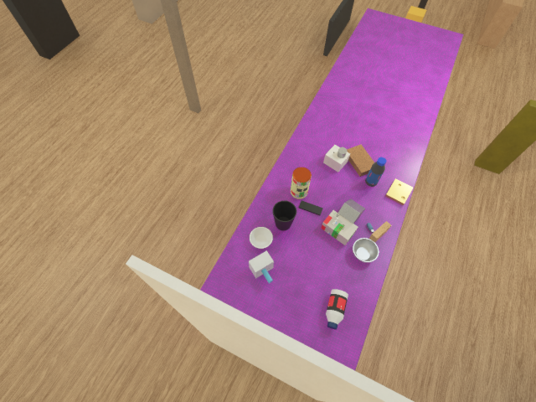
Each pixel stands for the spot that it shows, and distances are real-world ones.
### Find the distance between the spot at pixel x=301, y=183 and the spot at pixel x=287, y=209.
10.4 centimeters

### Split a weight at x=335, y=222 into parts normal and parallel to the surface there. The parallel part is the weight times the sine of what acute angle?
0°

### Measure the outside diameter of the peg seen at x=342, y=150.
3.3 centimeters

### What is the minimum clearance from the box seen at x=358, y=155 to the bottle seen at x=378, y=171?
1.2 centimeters

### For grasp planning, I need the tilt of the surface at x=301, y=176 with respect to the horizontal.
1°

